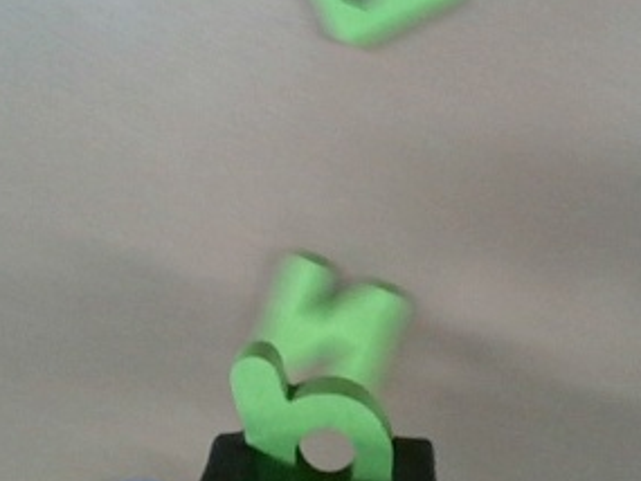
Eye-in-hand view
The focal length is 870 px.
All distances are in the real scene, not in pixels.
Measured point to point, the point at column 471, row 122 and the point at column 122, row 160 are 9 cm apart.
Measured from the camera, the point at column 608, row 452 is 23 cm away.
Straight-line distance, the point at column 354, row 7 to the point at column 608, row 452: 13 cm.
